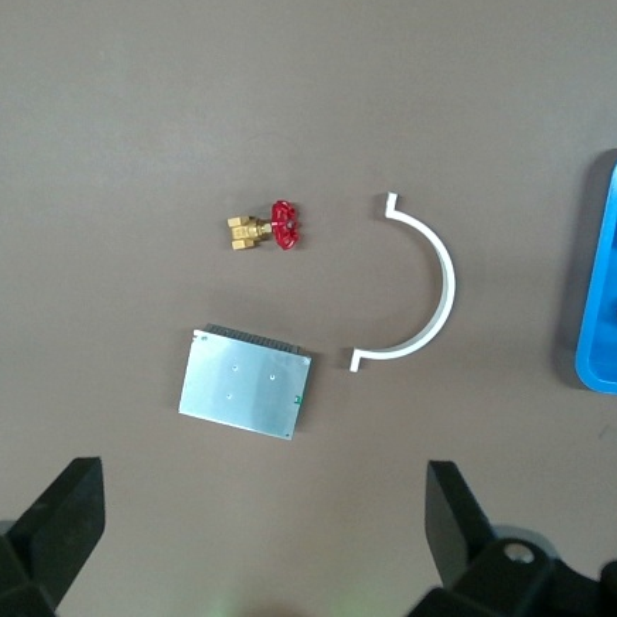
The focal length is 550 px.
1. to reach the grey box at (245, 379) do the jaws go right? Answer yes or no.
no
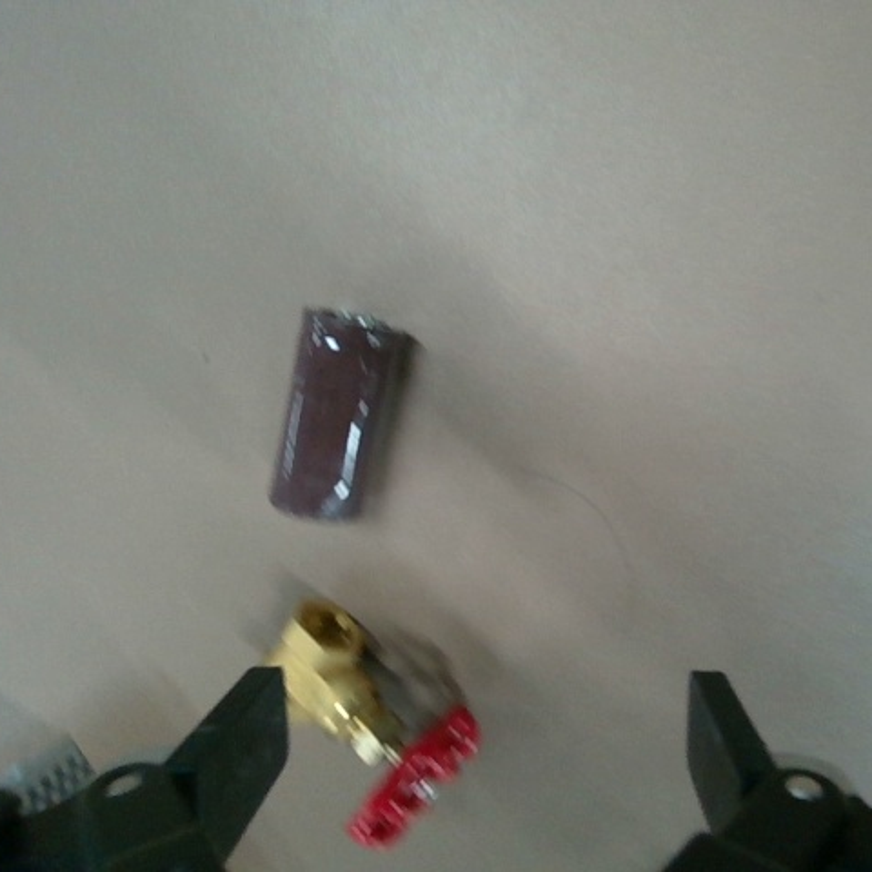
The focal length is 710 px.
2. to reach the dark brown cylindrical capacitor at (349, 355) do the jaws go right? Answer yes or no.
no
